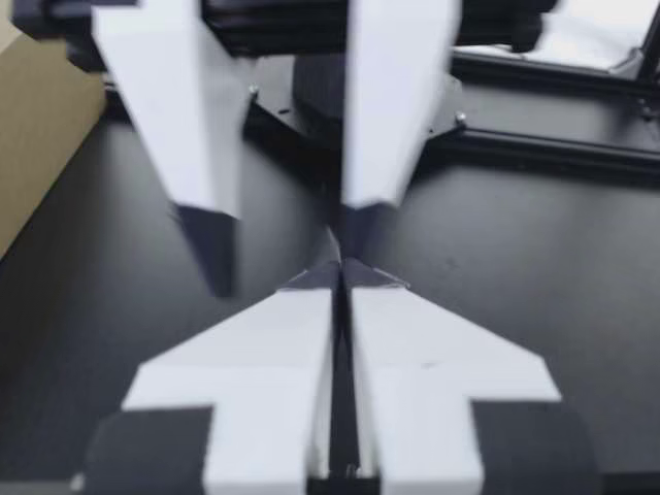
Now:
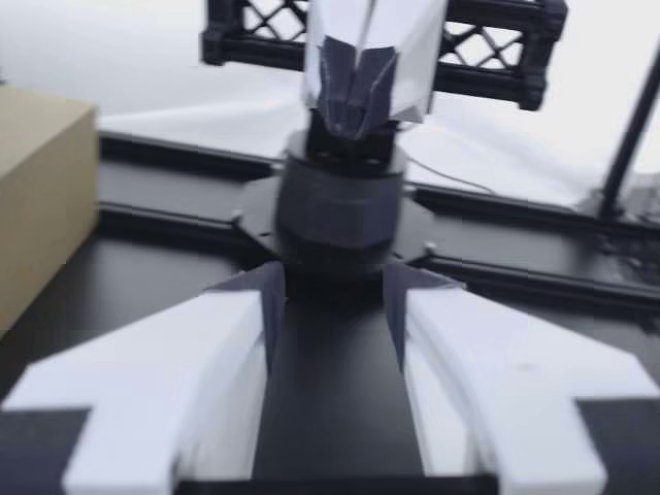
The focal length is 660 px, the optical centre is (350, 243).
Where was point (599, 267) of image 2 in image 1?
[639, 133]
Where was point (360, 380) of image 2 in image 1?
[394, 260]
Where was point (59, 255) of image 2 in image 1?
[69, 141]
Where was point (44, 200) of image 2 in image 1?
[47, 82]
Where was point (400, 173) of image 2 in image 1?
hidden
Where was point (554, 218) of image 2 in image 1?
[590, 82]
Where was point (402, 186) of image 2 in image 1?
hidden
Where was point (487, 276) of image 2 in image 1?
[521, 148]
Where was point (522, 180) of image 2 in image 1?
[554, 42]
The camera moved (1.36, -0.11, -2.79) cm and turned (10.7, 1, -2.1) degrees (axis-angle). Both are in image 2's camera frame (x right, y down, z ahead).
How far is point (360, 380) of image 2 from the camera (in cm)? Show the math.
In image 1: (394, 260)
Lens distortion: small
With the camera's turn undone = (394, 260) rotated by (-10.7, -1, 2.1) degrees = (380, 387)
Disparity in x = 380 - 360 = 20 px
Pixels from centre = 380 - 350 = 30 px
Depth = (focal length * move right - pixels from centre * move ahead) / disparity = (660 * 1.36 - 30 * (-2.79)) / 20 = (897.6 - (-83.7)) / 20 = 981.3 / 20 = 49.1 cm
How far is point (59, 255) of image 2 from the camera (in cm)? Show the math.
In image 1: (69, 141)
Lens distortion: small
With the camera's turn undone = (69, 141) rotated by (-10.7, -1, 2.1) degrees = (61, 254)
Disparity in x = 61 - 59 = 2 px, too small to triangulate
Depth by eye ≈ 55.4 cm
